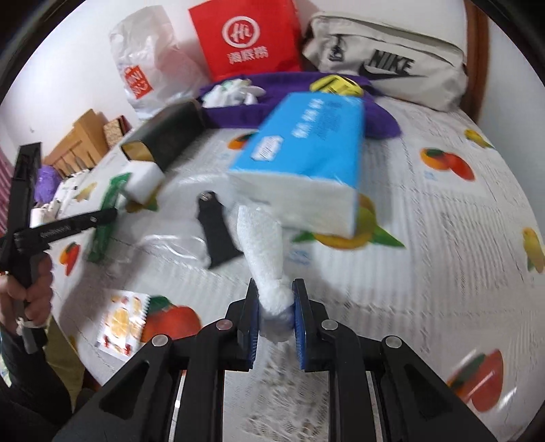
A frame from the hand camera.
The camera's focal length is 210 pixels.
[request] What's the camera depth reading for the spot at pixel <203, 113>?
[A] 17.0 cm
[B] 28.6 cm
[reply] B
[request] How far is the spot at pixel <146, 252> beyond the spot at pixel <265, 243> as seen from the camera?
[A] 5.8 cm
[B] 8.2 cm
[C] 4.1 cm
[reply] A
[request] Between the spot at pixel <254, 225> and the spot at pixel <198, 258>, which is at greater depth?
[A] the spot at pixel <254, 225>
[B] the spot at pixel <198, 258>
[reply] B
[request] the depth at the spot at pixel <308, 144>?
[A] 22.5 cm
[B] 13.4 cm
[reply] B
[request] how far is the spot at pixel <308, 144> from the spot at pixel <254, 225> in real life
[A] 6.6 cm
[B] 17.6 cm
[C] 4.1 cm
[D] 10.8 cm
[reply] A
